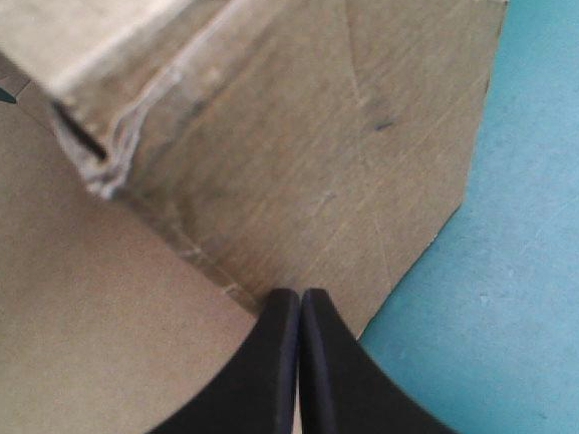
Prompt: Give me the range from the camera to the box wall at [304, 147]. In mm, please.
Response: Maybe 99 millimetres.

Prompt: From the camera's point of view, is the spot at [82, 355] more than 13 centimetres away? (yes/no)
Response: yes

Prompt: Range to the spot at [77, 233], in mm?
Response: 321 millimetres.

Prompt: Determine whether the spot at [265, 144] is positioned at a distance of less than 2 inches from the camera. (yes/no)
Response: no

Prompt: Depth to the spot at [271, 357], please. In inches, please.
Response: I'd estimate 3.4 inches.

